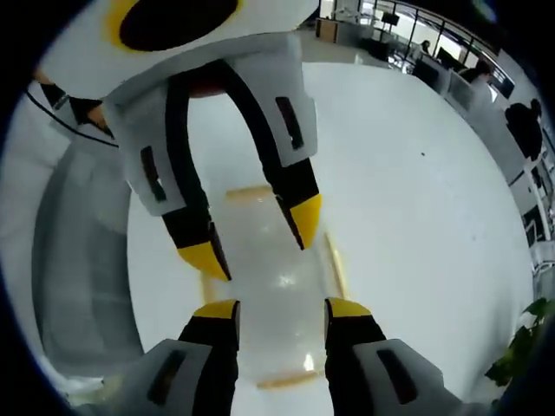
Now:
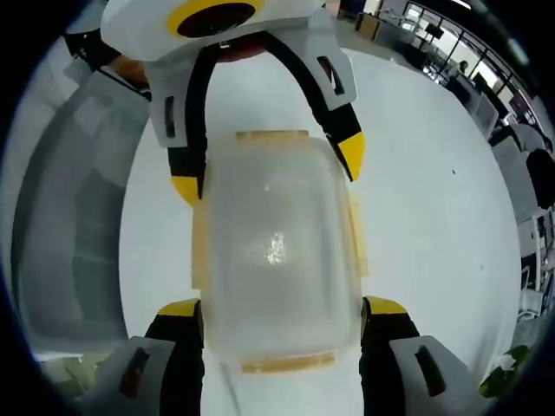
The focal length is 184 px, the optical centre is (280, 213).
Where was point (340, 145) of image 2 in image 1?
moved
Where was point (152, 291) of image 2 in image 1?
[163, 316]
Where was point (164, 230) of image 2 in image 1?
[165, 264]
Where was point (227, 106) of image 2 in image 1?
[200, 147]
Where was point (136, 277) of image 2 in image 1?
[148, 307]
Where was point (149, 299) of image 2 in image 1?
[162, 323]
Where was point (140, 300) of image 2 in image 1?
[154, 326]
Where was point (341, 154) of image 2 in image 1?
moved
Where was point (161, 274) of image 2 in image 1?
[169, 300]
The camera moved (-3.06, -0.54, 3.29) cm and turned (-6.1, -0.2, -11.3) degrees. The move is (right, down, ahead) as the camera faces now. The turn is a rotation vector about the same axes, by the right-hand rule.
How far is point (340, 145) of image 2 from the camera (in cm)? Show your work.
Same point in image 1: it moved, so can't triangulate
Estimated depth ≈ 10.5 cm
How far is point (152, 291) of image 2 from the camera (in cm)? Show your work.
Same point in image 1: (163, 316)
Lens distortion: too large to triangulate
Estimated depth ≈ 16.2 cm
